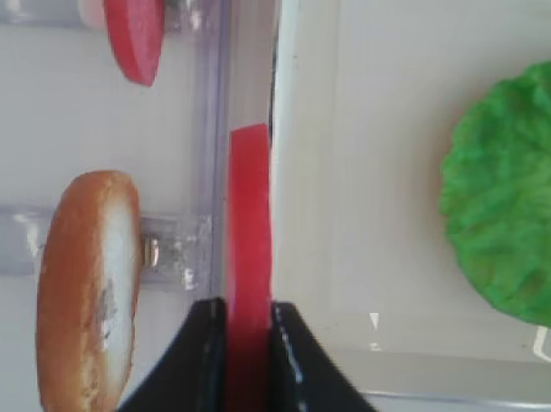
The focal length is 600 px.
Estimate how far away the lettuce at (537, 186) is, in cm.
25.5
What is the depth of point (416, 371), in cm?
28.5
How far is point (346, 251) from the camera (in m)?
0.283
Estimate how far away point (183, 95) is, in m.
0.267
